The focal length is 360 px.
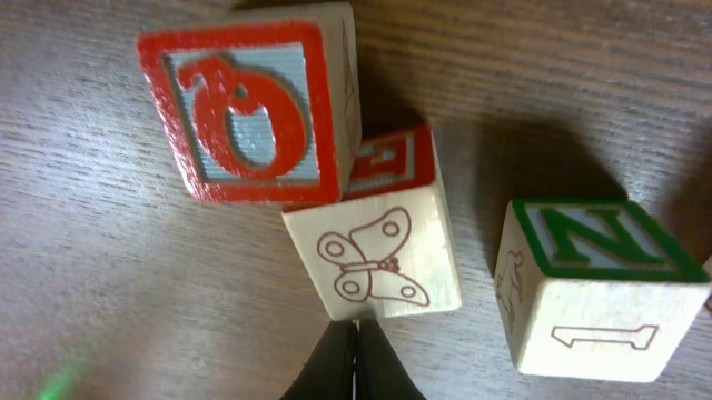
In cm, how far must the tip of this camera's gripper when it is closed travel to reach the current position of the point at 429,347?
4.6

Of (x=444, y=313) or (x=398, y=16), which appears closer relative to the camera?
(x=398, y=16)

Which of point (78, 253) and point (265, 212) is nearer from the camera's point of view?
point (265, 212)

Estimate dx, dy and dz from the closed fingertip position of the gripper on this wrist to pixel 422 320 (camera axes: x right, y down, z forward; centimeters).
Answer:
(2.3, 0.6, 2.6)

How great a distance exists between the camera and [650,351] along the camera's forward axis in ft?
0.24

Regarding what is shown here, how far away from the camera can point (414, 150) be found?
0.238ft

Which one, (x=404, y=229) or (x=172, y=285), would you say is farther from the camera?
(x=172, y=285)

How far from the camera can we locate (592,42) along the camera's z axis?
0.07 metres

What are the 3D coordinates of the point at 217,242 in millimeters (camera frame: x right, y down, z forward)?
(-43, 14, 114)

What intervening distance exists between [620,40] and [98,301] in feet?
0.60

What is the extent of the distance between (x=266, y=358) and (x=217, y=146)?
0.11 m

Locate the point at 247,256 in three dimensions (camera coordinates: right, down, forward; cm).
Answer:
(-3.4, 1.8, 11.6)

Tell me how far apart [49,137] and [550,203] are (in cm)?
13.6

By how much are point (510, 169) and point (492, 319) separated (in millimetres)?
54

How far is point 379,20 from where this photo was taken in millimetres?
75

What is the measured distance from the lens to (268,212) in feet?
0.34

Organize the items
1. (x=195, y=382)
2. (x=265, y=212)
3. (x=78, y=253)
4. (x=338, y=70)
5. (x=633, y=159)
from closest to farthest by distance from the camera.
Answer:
(x=338, y=70) < (x=633, y=159) < (x=265, y=212) < (x=78, y=253) < (x=195, y=382)

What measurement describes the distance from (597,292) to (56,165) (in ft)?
0.47

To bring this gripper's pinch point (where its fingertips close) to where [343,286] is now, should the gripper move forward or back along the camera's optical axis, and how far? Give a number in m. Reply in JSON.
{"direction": "back", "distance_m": 0.019}

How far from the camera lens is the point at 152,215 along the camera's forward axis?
0.11 metres

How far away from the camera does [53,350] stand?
6.49 inches

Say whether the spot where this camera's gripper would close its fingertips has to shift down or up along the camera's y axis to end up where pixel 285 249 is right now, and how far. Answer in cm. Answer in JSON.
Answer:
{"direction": "up", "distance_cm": 1.9}

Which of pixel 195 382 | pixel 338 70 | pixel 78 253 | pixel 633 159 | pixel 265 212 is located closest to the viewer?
pixel 338 70

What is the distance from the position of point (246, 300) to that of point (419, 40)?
0.330 feet

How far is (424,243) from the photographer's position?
6.7 centimetres

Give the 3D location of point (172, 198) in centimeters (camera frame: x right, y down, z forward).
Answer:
(-5.4, 0.0, 10.7)

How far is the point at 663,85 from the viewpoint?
0.241 ft
